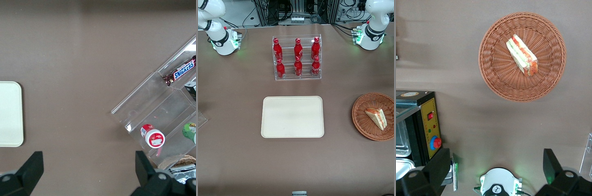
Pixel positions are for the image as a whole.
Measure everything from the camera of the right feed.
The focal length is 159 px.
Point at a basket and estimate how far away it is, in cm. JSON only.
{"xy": [496, 69], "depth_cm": 58.8}
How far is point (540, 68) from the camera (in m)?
0.579
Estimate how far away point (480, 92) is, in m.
0.636
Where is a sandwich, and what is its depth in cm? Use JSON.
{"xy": [521, 55], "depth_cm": 47.4}
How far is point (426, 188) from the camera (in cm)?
8.5
